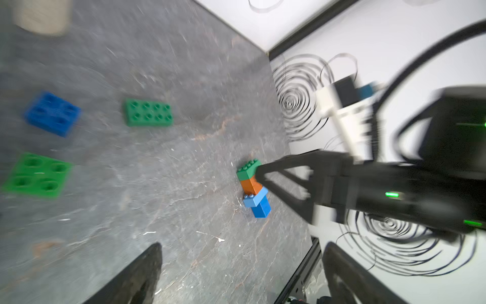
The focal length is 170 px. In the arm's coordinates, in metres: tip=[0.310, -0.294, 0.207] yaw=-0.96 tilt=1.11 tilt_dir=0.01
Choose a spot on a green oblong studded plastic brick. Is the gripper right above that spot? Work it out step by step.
Green oblong studded plastic brick: pixel (39, 173)
Spot straight below the gripper: (124, 234)
Gap right in the picture: about -0.089 m
Gap up in the picture: about 0.053 m
Picture right, in the arm's axes = (cos(yaw), sin(yaw)) = (cos(-0.96), sin(-0.96)) = (0.574, -0.819)
Picture up, in the arm's axes = (-sin(yaw), cos(yaw)) = (0.819, 0.574)
Move = gap right * picture right + gap up * picture up = -0.089 * (0.574, -0.819) + 0.053 * (0.819, 0.574) = (-0.008, 0.103) m
Target = tip + move = (0.310, -0.294) + (-0.008, 0.103) = (0.302, -0.191) m
Distance to move = sqrt((-0.008)^2 + 0.103^2) = 0.103 m
Lined up (within 0.02 m)? 0.103 >= 0.02, so no
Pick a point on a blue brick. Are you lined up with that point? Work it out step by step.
Blue brick: pixel (51, 114)
Spot straight below the gripper: (124, 234)
Gap right in the picture: about -0.098 m
Gap up in the picture: about 0.113 m
Picture right, in the arm's axes = (cos(yaw), sin(yaw)) = (cos(-0.96), sin(-0.96)) = (0.574, -0.819)
Picture up, in the arm's axes = (-sin(yaw), cos(yaw)) = (0.819, 0.574)
Move = gap right * picture right + gap up * picture up = -0.098 * (0.574, -0.819) + 0.113 * (0.819, 0.574) = (0.036, 0.145) m
Target = tip + move = (0.310, -0.294) + (0.036, 0.145) = (0.346, -0.149) m
Distance to move = sqrt(0.036^2 + 0.145^2) = 0.149 m
Lined up (within 0.02 m)? 0.149 >= 0.02, so no
